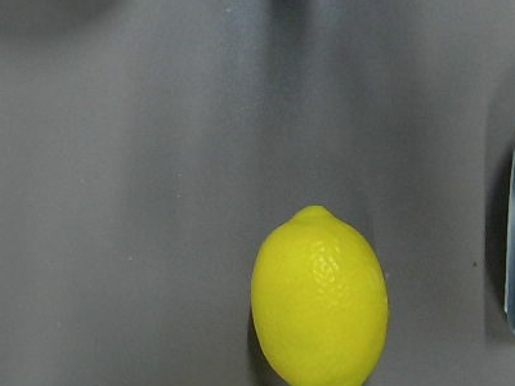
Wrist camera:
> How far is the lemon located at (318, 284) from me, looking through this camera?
about 263 millimetres
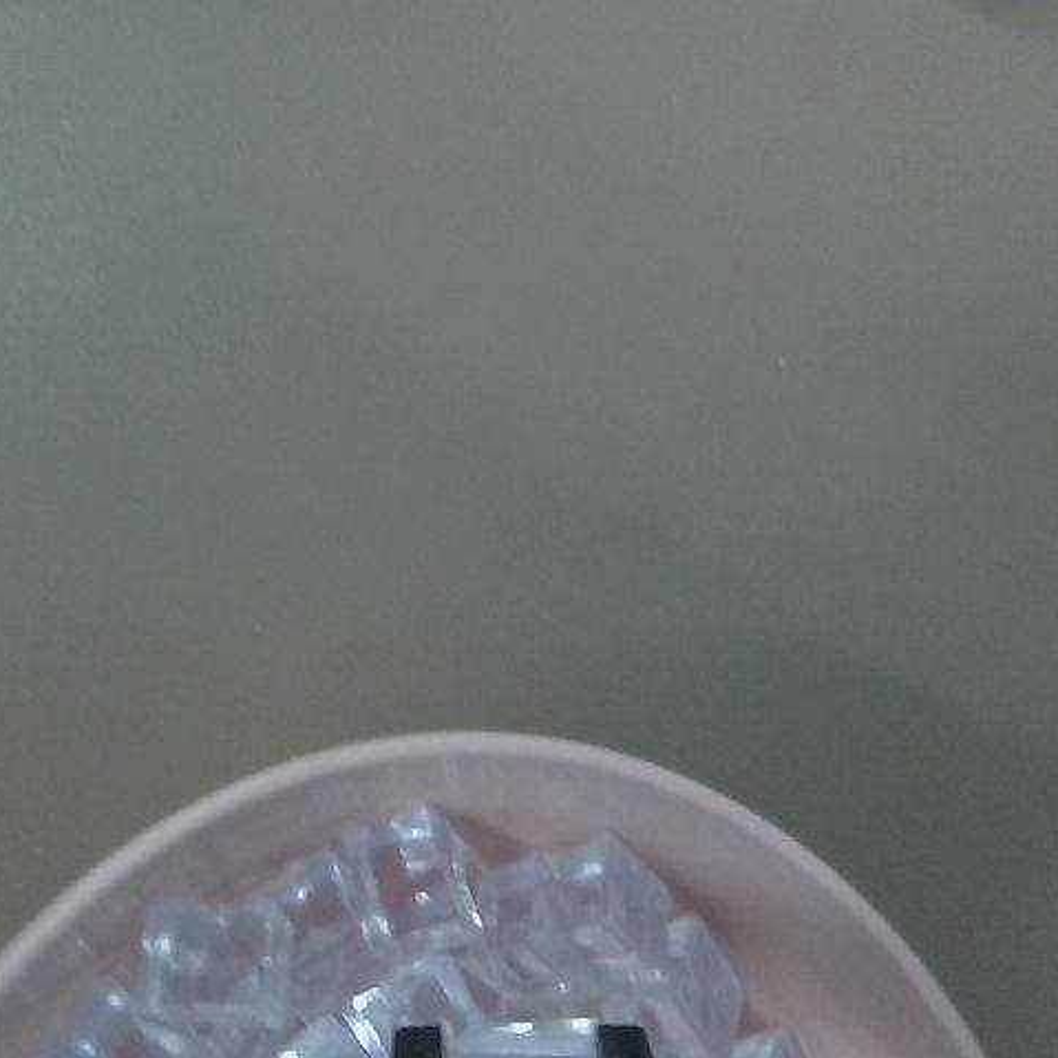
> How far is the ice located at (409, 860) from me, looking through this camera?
about 209 millimetres
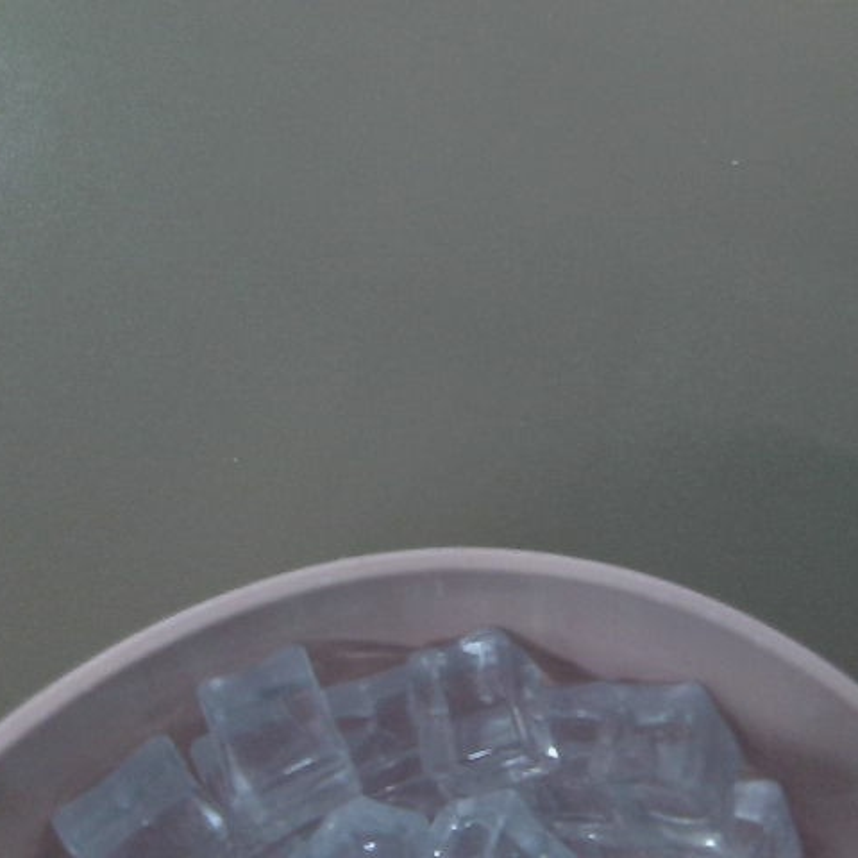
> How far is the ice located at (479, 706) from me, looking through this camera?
about 160 millimetres
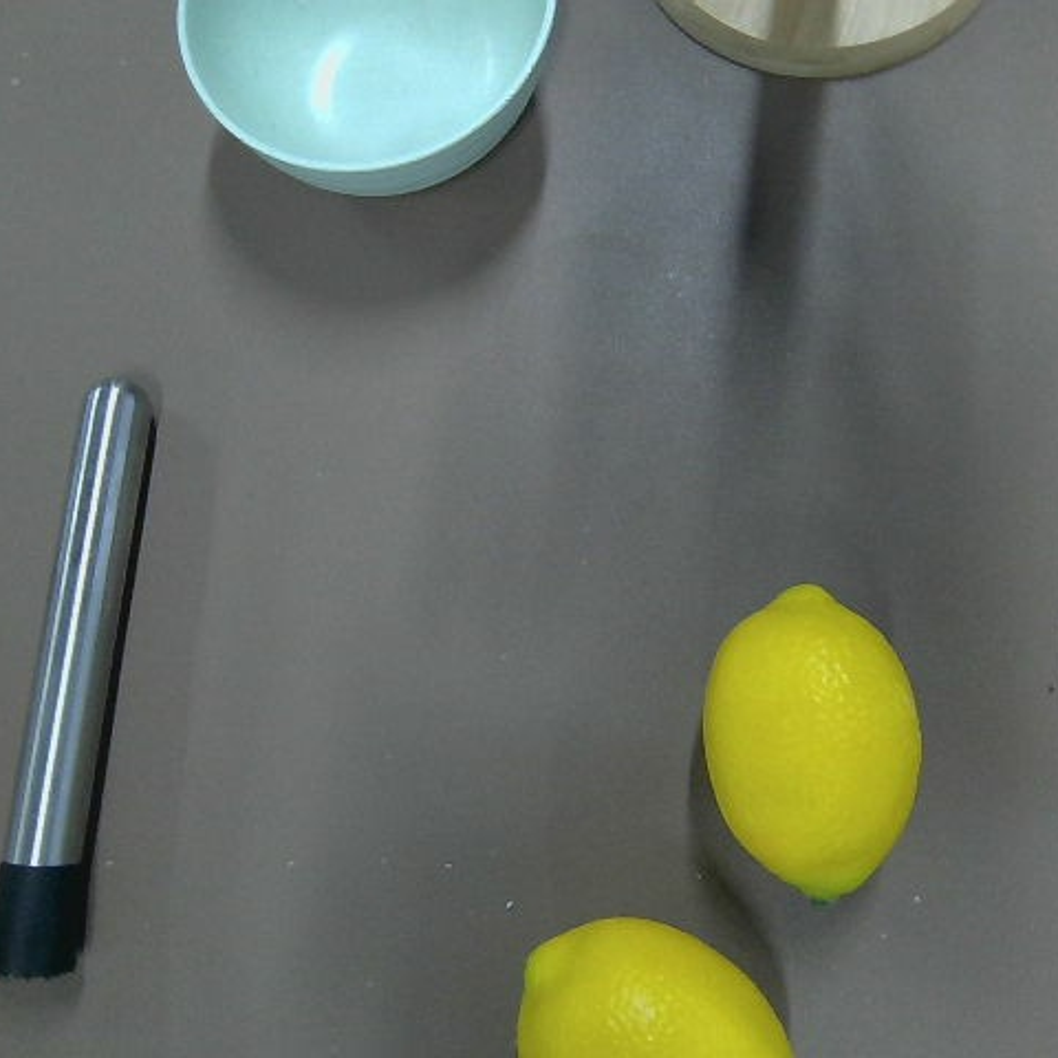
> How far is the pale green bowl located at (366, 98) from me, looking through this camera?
about 405 millimetres
